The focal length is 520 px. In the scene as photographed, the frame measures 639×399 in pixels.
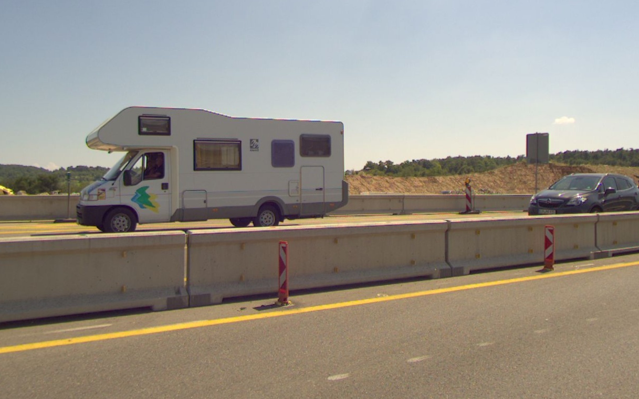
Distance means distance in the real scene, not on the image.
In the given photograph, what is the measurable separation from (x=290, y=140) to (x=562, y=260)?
6.98m

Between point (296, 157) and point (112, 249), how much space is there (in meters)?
8.66

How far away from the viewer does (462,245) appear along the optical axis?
823 cm

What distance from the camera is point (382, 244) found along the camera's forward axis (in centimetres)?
736

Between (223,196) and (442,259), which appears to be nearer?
(442,259)

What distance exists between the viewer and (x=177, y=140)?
471 inches

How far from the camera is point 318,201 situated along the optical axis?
14101mm

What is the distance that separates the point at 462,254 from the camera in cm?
822

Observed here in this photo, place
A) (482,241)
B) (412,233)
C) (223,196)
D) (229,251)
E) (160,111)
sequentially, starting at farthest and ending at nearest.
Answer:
(223,196) → (160,111) → (482,241) → (412,233) → (229,251)

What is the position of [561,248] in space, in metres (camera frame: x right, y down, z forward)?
(4.02, 0.77, 9.02)

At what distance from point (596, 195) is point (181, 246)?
44.1 ft

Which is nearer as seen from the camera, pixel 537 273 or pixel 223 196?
pixel 537 273

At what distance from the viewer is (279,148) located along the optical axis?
43.9 ft

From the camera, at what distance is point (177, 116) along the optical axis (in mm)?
11936

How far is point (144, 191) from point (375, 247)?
6653 millimetres

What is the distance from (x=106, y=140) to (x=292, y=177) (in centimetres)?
496

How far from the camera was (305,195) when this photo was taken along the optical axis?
13.8m

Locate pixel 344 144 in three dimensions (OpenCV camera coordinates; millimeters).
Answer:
(663, -1476, 14401)

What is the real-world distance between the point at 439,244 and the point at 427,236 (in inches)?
11.2

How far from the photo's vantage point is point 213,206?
41.1ft

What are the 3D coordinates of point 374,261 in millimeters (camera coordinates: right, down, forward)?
(746, 818, 7271)

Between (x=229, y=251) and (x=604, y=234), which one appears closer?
(x=229, y=251)

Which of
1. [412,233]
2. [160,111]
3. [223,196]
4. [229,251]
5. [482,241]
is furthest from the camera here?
[223,196]
